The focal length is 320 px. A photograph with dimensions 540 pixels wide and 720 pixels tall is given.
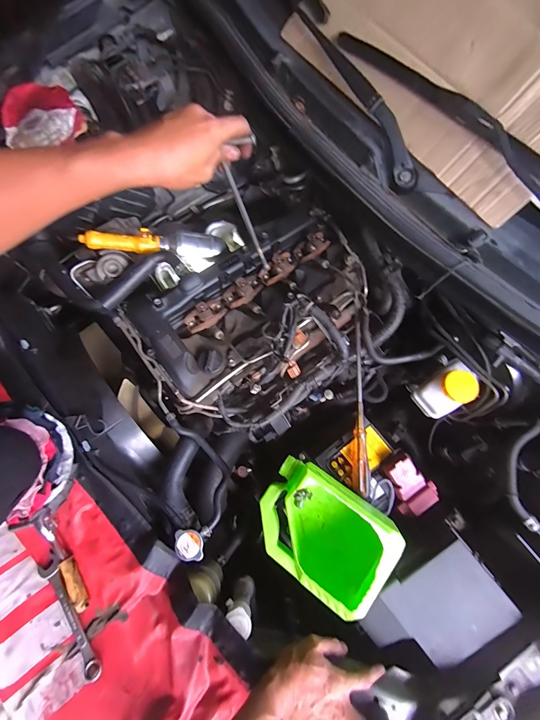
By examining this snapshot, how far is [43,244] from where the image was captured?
801 mm

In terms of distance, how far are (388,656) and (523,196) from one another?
75.2 cm

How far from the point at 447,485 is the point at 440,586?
0.236 meters

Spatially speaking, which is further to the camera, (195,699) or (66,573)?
(66,573)

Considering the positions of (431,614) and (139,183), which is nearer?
(139,183)

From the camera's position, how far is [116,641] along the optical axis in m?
0.516

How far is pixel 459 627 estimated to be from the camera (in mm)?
469

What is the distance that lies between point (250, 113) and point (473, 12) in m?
0.559

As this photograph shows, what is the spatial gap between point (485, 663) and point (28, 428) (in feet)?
2.615

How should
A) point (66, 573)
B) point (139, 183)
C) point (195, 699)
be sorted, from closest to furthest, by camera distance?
point (139, 183)
point (195, 699)
point (66, 573)

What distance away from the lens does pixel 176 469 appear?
23.49 inches

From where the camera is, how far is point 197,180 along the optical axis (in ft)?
1.213

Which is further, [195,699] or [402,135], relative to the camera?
[402,135]

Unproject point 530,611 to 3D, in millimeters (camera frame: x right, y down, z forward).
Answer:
(385, 372, 468)

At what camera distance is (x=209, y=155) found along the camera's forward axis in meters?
0.357

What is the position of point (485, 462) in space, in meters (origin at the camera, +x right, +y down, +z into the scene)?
(0.427, 0.204, 0.628)

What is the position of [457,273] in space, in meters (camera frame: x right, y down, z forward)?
(0.297, -0.138, 0.500)

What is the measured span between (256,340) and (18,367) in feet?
1.509

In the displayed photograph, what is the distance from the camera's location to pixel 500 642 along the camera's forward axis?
46.2 centimetres

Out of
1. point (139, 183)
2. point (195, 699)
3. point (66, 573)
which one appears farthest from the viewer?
point (66, 573)

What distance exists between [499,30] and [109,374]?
3.232 ft

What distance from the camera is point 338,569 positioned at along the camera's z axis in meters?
0.556

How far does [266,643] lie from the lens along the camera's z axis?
0.478 meters
